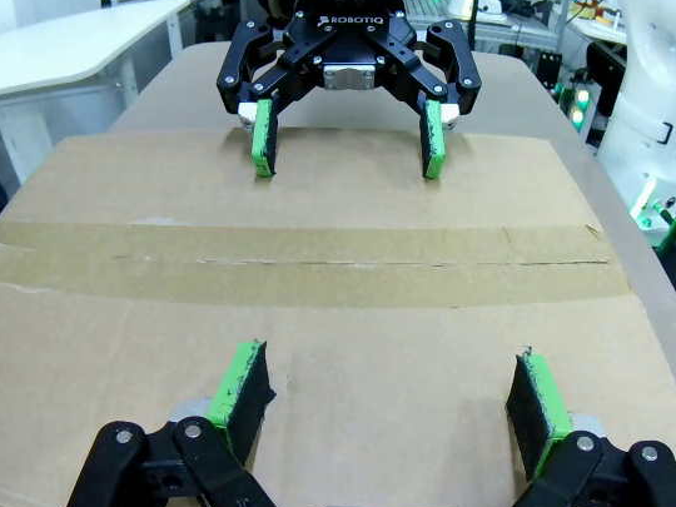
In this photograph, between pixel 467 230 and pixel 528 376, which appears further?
pixel 467 230

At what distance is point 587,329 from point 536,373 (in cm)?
6.4

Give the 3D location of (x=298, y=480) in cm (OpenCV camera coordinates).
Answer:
(-1.2, 6.8, 12.4)

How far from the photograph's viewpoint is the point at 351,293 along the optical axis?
0.593 feet

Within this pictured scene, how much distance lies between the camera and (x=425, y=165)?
9.59 inches

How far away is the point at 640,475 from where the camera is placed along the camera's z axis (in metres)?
0.074

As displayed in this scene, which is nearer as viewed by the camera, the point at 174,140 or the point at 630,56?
the point at 174,140

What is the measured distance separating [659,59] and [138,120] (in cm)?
68.8

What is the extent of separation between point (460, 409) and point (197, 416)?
8.6 centimetres

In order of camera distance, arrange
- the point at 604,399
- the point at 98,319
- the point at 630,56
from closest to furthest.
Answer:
the point at 604,399, the point at 98,319, the point at 630,56

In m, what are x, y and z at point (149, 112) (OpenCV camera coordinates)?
(-0.245, -0.182, 0.534)

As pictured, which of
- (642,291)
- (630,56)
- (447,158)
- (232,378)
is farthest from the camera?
(630,56)

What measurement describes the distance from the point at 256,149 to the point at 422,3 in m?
1.669

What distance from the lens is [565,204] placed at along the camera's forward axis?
0.739ft

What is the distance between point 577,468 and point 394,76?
23.8cm

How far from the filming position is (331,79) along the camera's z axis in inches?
10.36

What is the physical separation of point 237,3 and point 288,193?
252.2cm

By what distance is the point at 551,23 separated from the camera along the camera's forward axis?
1.445 m

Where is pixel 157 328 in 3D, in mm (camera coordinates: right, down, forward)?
(-70, 29, 165)

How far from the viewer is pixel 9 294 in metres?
0.174

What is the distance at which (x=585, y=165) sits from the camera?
1.504ft

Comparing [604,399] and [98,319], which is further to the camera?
[98,319]

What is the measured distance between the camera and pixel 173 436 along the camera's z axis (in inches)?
3.73
